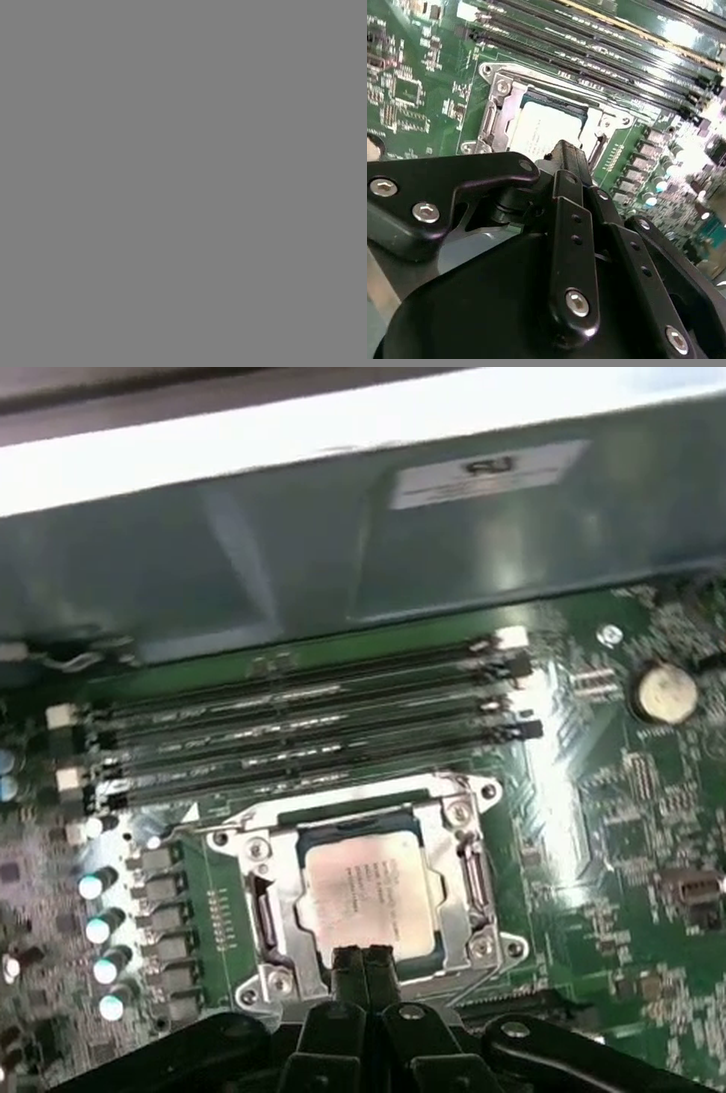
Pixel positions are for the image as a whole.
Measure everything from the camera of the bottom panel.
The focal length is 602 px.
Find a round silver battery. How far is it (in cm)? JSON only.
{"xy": [664, 688], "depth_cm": 20.5}
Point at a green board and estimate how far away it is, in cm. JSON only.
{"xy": [631, 822], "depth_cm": 21.1}
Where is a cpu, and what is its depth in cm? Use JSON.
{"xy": [361, 889], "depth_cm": 20.1}
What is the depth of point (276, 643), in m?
0.21
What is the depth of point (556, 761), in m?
0.21
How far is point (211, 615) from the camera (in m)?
0.17
